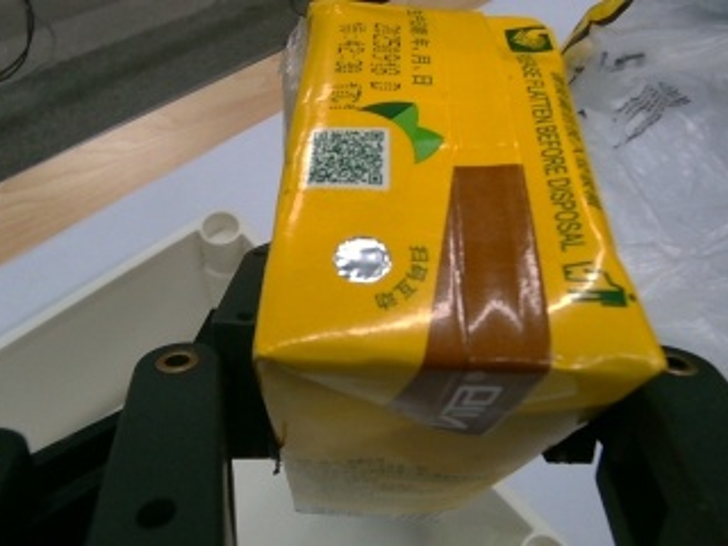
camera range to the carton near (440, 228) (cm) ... 6
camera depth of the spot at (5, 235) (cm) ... 30
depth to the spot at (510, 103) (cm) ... 8
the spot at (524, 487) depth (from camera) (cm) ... 25
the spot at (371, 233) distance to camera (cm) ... 6
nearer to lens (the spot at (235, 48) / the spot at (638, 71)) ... spot at (638, 71)
